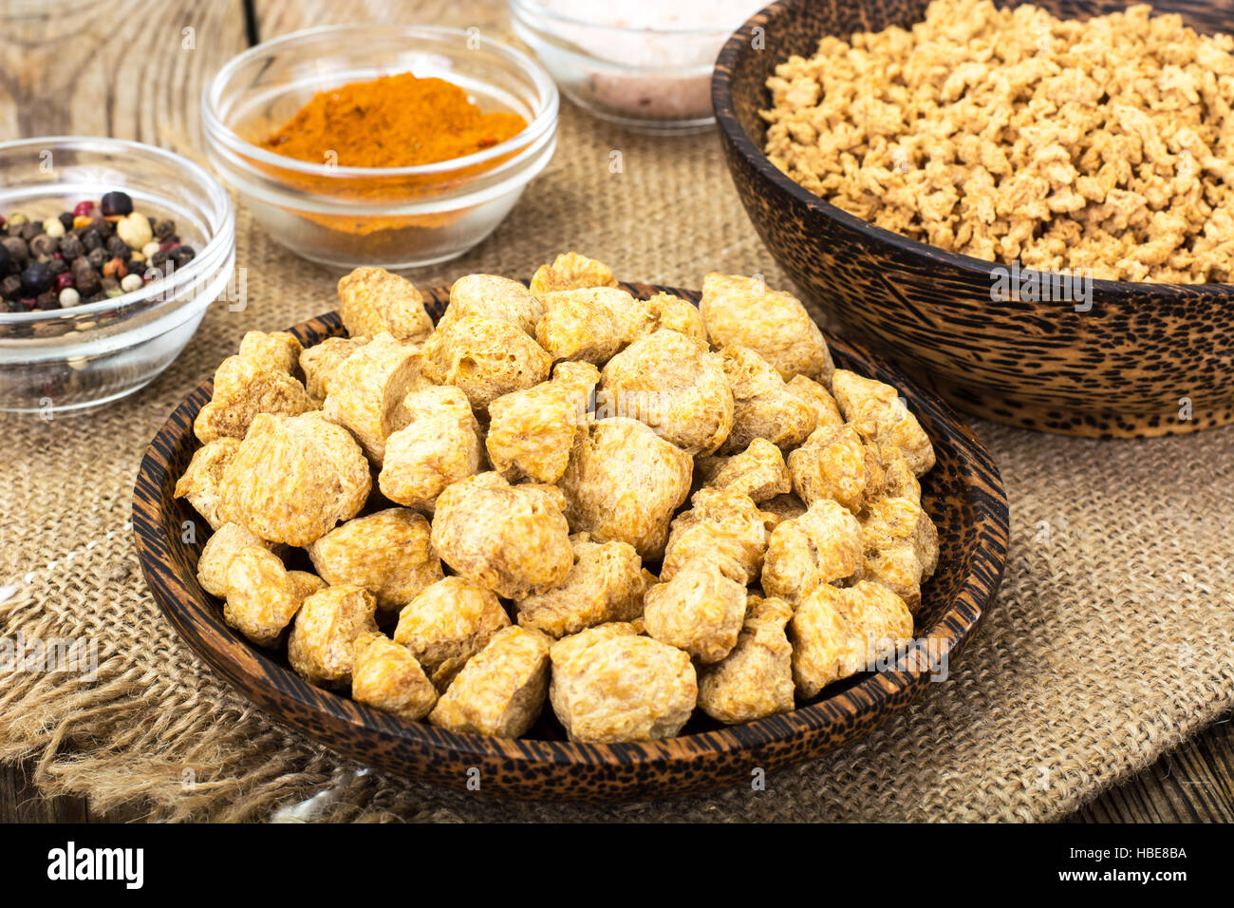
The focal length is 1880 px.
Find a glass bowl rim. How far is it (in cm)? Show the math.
Location: (374, 173)
Opposite edges: (201, 106), (556, 99)
Size in the image = √((556 − 201)² + (106 − 99)²) = 355 px
Real size ≈ 9.8 cm
Distance from the camera = focal length × real size / size in the image = 1880 × 9.8 / 355 = 51.9 cm
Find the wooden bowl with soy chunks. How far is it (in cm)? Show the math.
Location: (571, 531)
Opposite edges: (134, 513), (1003, 550)
Size in the image = √((1003 − 134)² + (550 − 513)²) = 870 px
Real size ≈ 17.5 cm
Distance from the camera = focal length × real size / size in the image = 1880 × 17.5 / 870 = 37.8 cm
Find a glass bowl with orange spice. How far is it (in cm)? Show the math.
Location: (381, 139)
Opposite edges: (208, 141), (555, 136)
Size in the image = √((555 − 208)² + (141 − 136)²) = 347 px
Real size ≈ 9.7 cm
Distance from the camera = focal length × real size / size in the image = 1880 × 9.7 / 347 = 52.6 cm
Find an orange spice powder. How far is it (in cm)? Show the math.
Location: (390, 125)
Opposite edges: (262, 144), (523, 120)
Size in the image = √((523 − 262)² + (144 − 120)²) = 262 px
Real size ≈ 7.3 cm
Distance from the camera = focal length × real size / size in the image = 1880 × 7.3 / 262 = 52.4 cm
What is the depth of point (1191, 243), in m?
0.453
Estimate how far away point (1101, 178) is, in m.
0.455
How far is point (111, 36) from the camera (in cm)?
64.0
